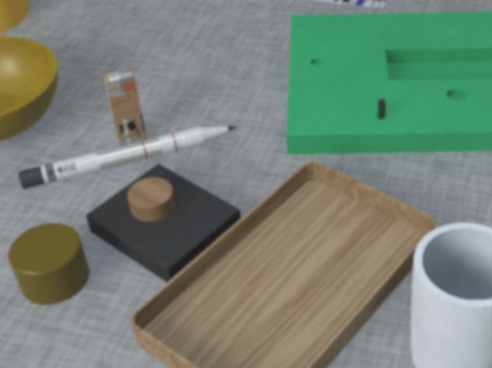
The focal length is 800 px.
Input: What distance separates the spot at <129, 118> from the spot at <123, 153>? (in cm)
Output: 2.3 centimeters.
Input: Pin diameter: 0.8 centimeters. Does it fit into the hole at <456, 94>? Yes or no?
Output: Yes.
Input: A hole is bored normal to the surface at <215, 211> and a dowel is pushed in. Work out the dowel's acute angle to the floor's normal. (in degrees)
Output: 0°.
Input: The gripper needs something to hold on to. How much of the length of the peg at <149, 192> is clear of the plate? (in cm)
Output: 1.0 centimeters.
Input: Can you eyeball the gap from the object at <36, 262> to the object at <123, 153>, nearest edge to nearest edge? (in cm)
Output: 5.7 centimeters.
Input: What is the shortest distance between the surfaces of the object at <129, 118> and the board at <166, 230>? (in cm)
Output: 4.0 centimeters.
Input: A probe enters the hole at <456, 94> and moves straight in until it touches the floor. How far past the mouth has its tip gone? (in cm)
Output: 0.4 centimeters.
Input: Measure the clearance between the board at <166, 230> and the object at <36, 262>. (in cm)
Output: 1.6 centimeters.
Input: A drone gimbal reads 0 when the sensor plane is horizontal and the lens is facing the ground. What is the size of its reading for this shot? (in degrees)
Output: 48°.
